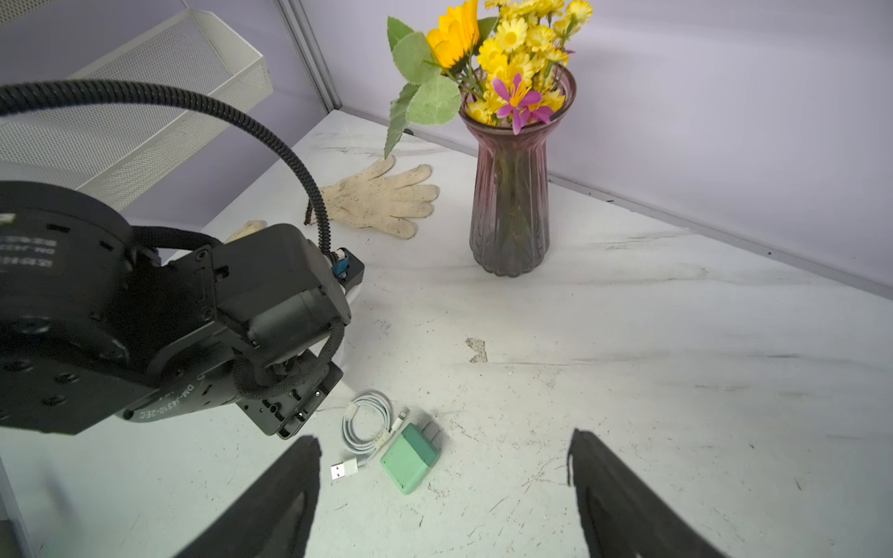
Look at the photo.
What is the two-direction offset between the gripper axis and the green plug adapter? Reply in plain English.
31 millimeters to the left and 199 millimeters down, then it's aligned.
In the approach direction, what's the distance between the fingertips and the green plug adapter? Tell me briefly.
Roughly 136 millimeters ahead of the tips.
